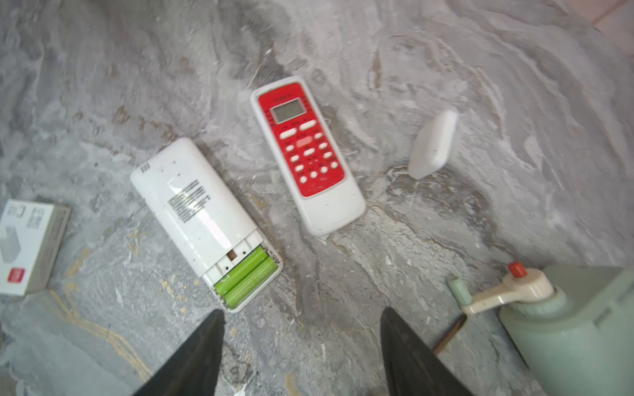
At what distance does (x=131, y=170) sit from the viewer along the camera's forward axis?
0.607 feet

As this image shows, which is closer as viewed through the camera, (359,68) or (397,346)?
(397,346)

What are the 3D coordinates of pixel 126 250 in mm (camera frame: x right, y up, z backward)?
(-135, -41, -171)

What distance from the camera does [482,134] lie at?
232 mm

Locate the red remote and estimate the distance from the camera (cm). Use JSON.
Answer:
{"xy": [305, 151], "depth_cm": 18.7}

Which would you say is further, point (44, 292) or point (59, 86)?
point (59, 86)

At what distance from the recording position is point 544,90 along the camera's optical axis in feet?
0.83

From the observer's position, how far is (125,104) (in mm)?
196

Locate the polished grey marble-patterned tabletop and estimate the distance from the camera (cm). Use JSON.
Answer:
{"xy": [102, 86], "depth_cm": 19.7}

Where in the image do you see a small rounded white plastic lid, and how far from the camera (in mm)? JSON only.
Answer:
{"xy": [433, 144], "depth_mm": 186}

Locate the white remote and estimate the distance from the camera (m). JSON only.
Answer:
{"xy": [195, 205], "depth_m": 0.167}

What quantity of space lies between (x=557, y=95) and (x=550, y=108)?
0.073 ft

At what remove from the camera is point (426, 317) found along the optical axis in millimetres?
185

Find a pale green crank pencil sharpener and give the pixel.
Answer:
[565,318]

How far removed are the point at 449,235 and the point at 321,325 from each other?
0.14 m

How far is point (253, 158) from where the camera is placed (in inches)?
7.84

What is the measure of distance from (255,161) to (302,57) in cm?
11.6

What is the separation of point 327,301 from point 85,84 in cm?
27.4

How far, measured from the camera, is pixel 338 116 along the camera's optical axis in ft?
0.71

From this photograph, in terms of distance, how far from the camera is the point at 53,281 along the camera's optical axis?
16.2 cm

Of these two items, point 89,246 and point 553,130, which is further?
point 553,130

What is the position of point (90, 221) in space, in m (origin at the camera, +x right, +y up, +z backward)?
(-0.164, -0.020, -0.173)
